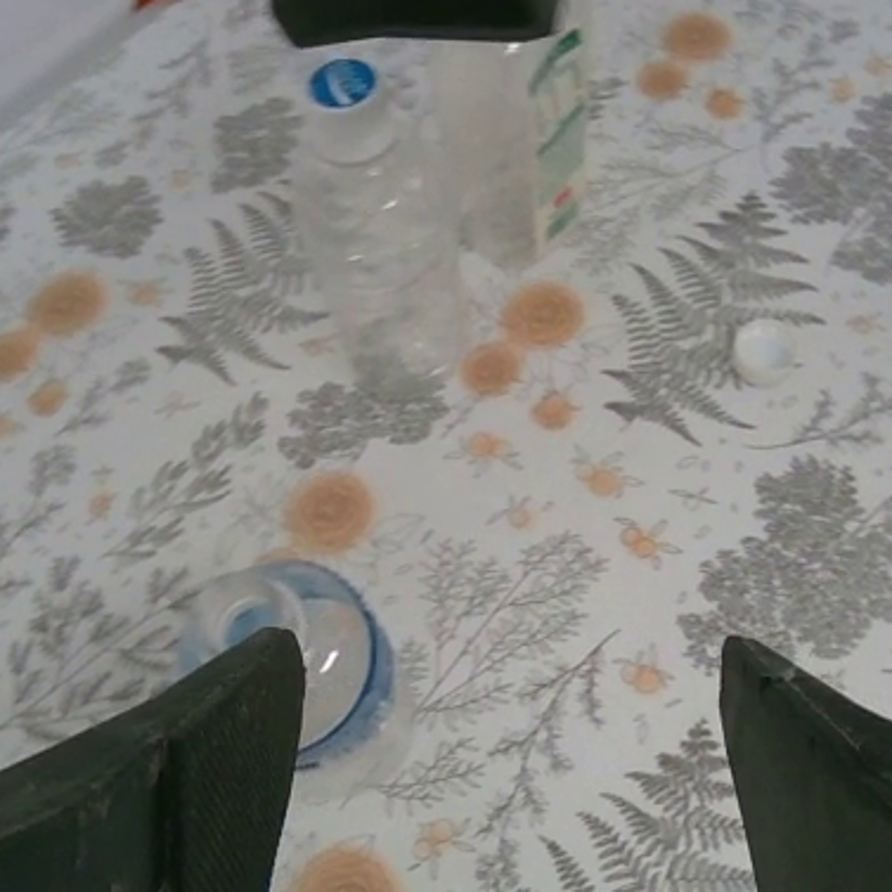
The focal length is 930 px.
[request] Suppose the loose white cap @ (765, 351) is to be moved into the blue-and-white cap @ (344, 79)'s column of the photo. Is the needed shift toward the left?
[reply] yes
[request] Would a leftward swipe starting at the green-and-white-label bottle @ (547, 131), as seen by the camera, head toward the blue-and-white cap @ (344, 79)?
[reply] yes
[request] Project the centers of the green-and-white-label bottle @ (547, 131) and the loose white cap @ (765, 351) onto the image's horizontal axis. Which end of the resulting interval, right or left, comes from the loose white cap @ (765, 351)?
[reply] right
